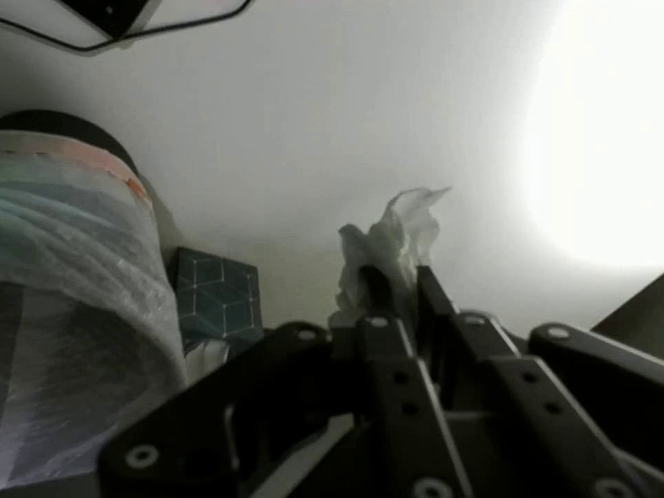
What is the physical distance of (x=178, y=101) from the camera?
1.687ft

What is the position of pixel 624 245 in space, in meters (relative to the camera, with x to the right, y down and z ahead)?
(0.466, -0.005, 0.844)

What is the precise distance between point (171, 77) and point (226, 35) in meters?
0.069

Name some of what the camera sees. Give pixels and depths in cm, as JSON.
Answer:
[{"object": "crinkled plastic liner", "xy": [63, 221], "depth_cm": 33.4}, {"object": "patterned tissue box", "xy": [220, 297], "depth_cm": 65.0}]

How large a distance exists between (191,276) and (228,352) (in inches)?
4.27

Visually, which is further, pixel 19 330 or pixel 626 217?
pixel 626 217

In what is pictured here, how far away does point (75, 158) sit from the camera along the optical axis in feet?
1.371

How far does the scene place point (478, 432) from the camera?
9.5 centimetres

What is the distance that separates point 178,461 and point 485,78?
0.573 meters

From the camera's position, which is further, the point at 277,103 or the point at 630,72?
the point at 630,72

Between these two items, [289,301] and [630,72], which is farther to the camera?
[289,301]

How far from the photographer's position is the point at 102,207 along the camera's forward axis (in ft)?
1.238

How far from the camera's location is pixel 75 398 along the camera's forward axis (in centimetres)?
48.9

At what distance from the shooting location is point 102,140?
49.8cm

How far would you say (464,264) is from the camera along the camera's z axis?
80.1cm

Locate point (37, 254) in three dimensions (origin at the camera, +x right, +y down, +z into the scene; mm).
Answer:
(-177, 3, 295)

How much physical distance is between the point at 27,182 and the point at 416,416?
1.197 ft

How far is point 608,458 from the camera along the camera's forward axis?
0.078 m
